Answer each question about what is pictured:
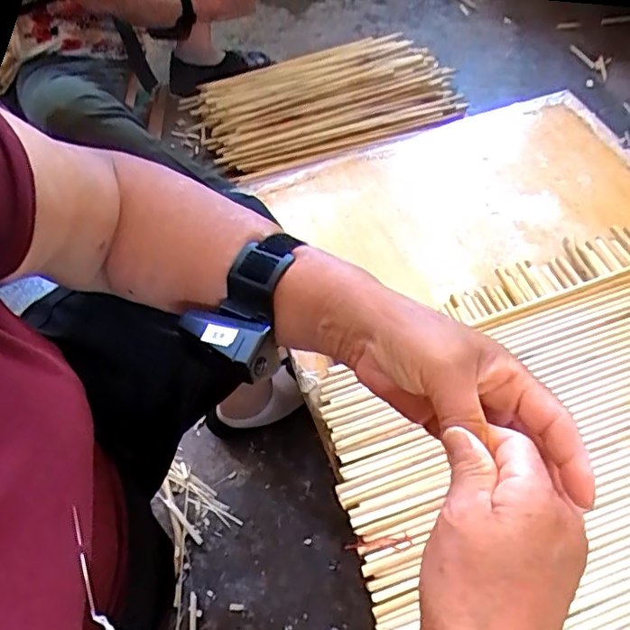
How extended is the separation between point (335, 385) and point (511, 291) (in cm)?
23.5

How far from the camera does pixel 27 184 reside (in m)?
0.295

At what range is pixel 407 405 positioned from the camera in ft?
1.133

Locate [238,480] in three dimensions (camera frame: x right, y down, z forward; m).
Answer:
(-0.110, 0.239, 0.806)

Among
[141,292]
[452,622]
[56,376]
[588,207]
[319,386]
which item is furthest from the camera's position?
[588,207]

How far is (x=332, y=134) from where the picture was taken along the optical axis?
3.815ft

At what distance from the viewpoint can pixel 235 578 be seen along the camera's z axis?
73.7 cm

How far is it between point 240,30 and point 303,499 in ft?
3.654

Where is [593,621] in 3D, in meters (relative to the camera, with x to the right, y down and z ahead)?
(0.227, 0.250, 0.455)

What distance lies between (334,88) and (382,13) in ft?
0.967

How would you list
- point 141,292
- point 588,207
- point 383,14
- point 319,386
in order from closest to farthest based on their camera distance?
point 141,292, point 319,386, point 588,207, point 383,14

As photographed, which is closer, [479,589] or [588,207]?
[479,589]

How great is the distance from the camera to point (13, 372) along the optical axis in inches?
11.34

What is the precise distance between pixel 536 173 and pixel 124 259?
612 millimetres

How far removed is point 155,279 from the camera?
386 millimetres

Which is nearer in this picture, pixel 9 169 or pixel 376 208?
pixel 9 169

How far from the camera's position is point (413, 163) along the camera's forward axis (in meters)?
0.854

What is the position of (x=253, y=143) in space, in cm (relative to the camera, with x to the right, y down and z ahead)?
(-12.2, -33.8, 110.5)

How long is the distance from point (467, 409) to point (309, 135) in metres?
0.937

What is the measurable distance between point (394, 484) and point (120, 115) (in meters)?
0.601

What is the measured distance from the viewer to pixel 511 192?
2.424 feet

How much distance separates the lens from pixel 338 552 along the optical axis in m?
0.743

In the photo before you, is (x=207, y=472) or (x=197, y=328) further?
(x=207, y=472)
